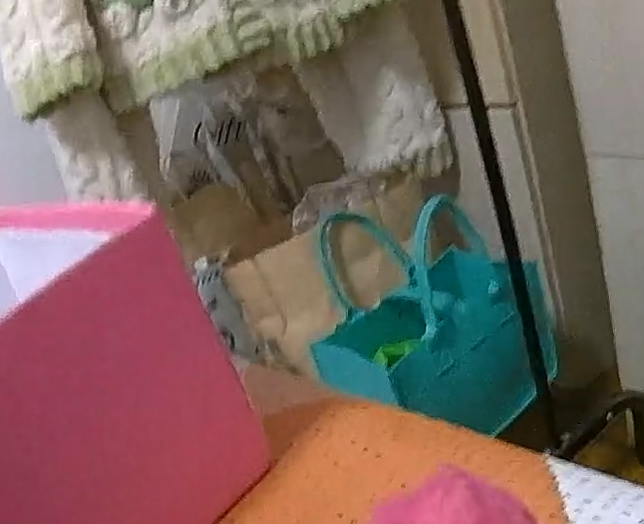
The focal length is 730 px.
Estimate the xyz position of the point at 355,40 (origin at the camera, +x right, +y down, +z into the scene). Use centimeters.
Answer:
(3.9, -34.1, 110.9)

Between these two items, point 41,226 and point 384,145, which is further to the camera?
point 384,145

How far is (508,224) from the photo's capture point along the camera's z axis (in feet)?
2.653

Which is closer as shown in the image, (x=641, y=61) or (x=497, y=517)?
(x=497, y=517)

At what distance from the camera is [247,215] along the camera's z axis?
1.559 metres

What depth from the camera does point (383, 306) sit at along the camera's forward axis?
1031mm

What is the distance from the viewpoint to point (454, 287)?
1097 millimetres

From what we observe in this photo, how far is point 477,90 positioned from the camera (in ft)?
2.368

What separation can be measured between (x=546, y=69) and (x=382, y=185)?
0.312 metres

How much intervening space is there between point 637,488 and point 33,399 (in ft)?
0.617

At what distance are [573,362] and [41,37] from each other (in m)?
0.891

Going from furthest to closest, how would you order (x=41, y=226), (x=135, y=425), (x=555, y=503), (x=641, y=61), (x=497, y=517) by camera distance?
(x=641, y=61), (x=41, y=226), (x=135, y=425), (x=555, y=503), (x=497, y=517)

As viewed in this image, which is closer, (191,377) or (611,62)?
(191,377)

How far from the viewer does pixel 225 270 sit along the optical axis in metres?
1.137

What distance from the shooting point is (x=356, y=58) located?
44.40 inches

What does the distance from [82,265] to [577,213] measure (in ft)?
3.485

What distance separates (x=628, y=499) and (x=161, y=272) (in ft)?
0.540

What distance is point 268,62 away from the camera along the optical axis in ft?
3.278

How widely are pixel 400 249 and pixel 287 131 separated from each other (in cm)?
43.3

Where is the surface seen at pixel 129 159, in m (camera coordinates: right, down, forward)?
(-0.266, -0.149, 1.000)

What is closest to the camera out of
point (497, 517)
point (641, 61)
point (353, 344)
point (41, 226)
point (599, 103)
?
point (497, 517)

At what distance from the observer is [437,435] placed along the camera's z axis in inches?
10.30

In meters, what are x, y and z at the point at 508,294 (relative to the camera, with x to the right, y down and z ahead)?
(0.250, 0.042, 0.982)
